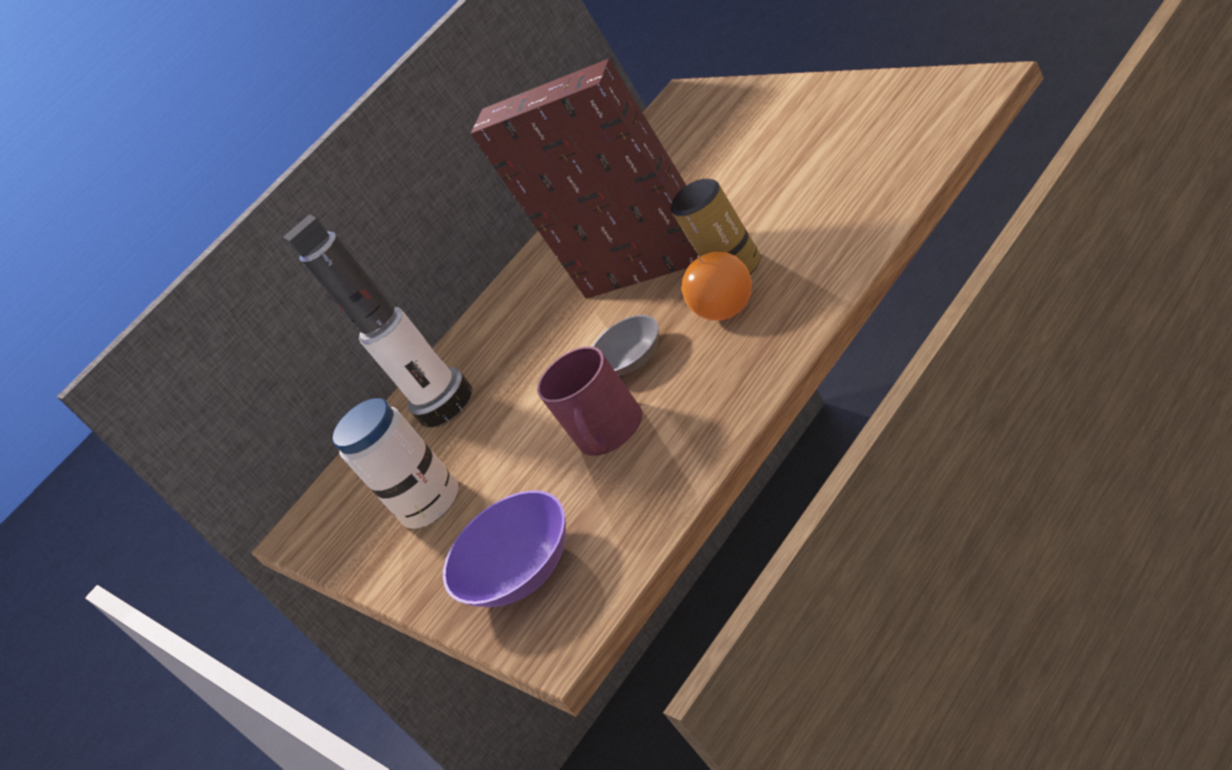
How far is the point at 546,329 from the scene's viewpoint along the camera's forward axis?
6.163 ft

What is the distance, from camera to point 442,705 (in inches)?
88.23

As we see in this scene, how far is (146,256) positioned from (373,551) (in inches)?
123.81

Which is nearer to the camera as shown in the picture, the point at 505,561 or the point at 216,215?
the point at 505,561

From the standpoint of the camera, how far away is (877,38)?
3.699 m

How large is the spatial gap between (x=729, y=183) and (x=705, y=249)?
24.5 centimetres

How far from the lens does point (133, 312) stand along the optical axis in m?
4.536

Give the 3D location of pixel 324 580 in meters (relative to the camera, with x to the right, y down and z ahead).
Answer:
(-0.357, 0.240, 1.720)

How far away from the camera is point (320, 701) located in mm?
2899

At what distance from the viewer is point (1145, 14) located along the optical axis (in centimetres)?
314.5

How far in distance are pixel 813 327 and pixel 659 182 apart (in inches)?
11.23

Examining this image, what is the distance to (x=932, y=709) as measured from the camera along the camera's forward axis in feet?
4.312

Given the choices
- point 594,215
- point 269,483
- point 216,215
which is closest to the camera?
point 594,215

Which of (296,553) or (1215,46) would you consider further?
(296,553)

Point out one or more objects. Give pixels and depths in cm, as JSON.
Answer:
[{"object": "can", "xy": [349, 285], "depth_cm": 172.1}, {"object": "mug", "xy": [594, 406], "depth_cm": 157.2}]

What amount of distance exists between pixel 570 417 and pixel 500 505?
127 millimetres

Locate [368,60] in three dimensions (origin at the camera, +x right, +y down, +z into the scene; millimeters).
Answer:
(-878, -1150, 4967)

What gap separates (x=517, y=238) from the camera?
221.8cm
